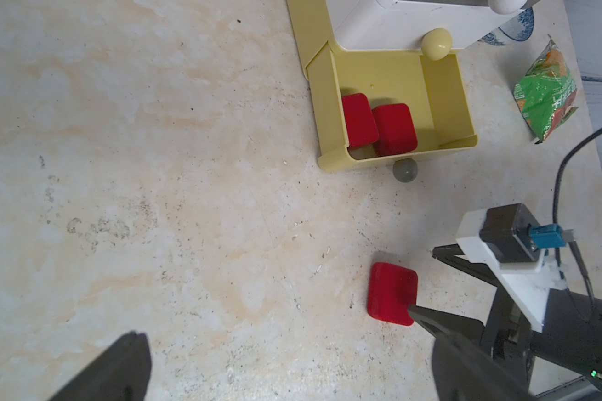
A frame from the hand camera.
36 millimetres: is the red box @ column 392, row 280 wider than that? True or false?
=> True.
How far is the red box @ column 392, row 280 from where the picture was taken in mm? No need to be exact. Tell me briefly.
=> Close to 342 millimetres.
